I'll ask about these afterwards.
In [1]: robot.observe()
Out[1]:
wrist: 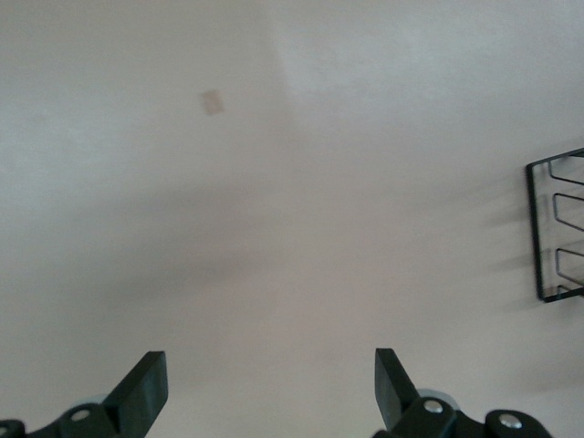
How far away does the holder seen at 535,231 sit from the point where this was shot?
roughly 0.529 m
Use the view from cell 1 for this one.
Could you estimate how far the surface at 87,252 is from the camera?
roughly 0.509 m
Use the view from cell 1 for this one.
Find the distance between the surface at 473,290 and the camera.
roughly 0.551 m
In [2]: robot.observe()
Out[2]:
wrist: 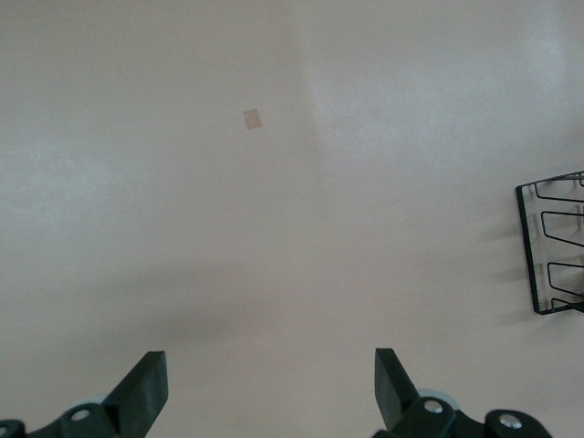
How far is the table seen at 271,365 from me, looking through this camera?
roughly 0.599 m
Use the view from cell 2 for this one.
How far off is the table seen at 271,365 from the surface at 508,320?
roughly 0.416 m
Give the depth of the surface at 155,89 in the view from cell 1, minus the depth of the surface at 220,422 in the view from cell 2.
-0.148 m
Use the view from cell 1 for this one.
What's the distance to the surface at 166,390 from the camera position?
roughly 0.155 m
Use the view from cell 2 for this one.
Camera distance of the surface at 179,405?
roughly 0.600 m
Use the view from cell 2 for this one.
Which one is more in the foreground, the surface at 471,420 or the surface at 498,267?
the surface at 471,420
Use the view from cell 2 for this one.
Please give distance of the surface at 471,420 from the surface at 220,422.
roughly 0.601 m
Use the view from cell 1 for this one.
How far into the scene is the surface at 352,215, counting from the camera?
roughly 0.512 m
